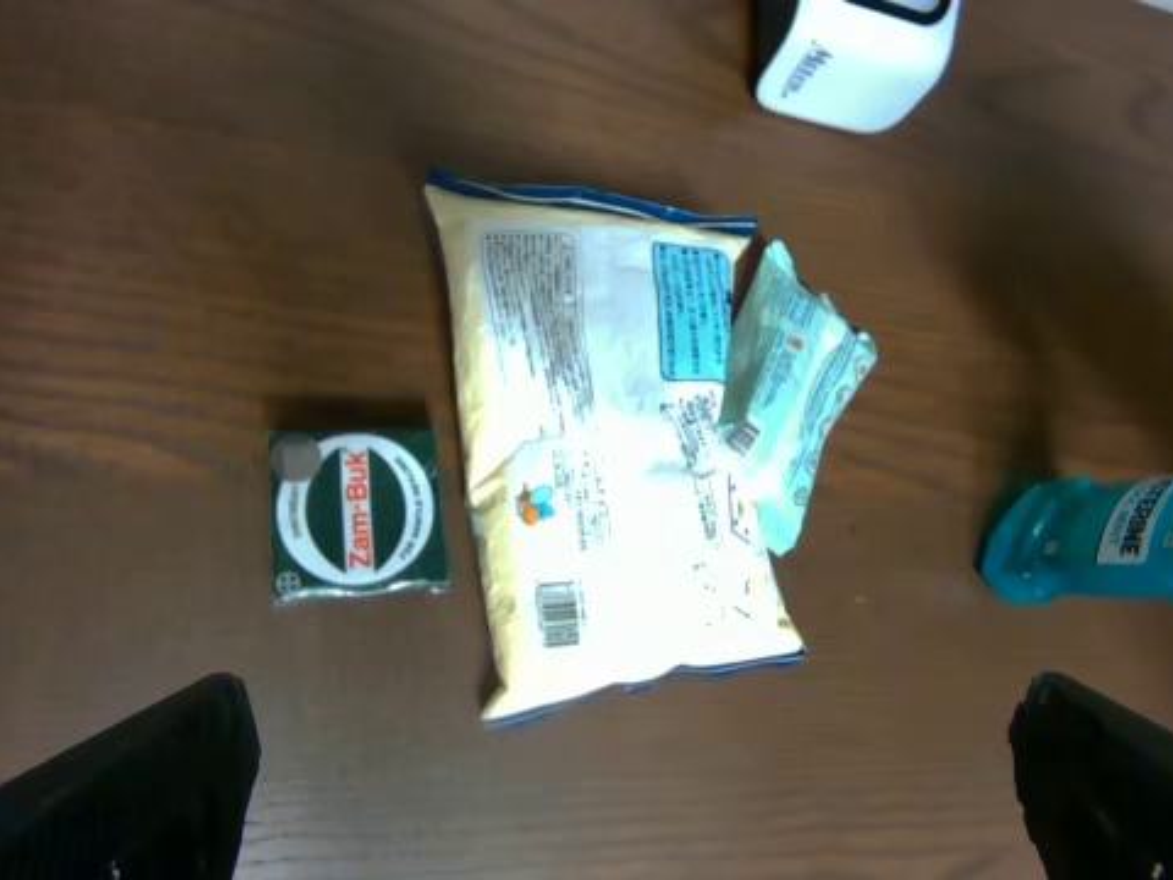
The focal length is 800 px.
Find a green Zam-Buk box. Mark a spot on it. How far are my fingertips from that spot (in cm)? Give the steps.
Where the fingertips would meet: pixel (619, 722), depth ≈ 9.5 cm
Green Zam-Buk box: pixel (358, 480), depth ≈ 29.4 cm
Ahead = object depth − fingertip depth = 29.4 − 9.5 = 19.9 cm
Right of the fingertips ≈ -9.9 cm
Down from the fingertips ≈ -1.9 cm
Distance = √(ahead² + right² + down²) = √(19.9² + (-9.9)² + (-1.9)²) = 22.3 cm
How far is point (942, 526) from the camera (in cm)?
41.5
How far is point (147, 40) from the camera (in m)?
0.318
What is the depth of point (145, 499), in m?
0.291
